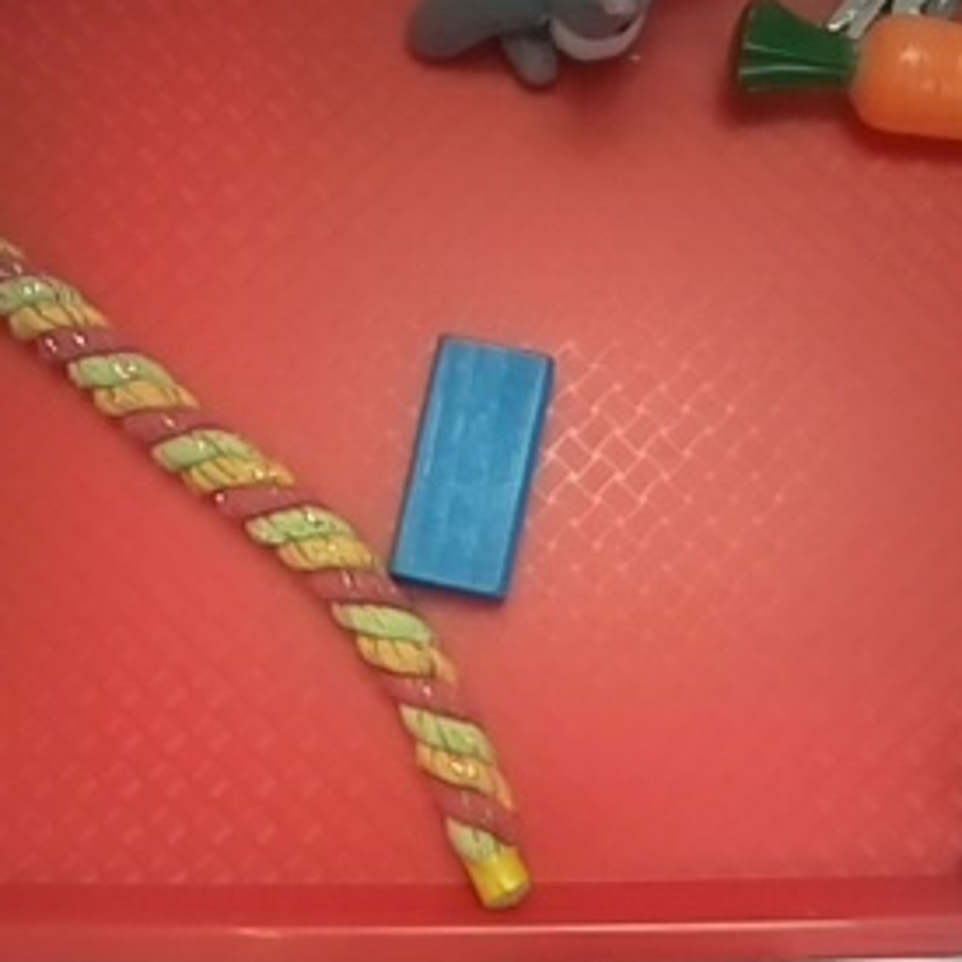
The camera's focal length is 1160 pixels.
The distance between the lens and the blue block is 287 millimetres.
The maximum extent of the blue block is roughly 63 millimetres.
The blue block is roughly 29 millimetres across.
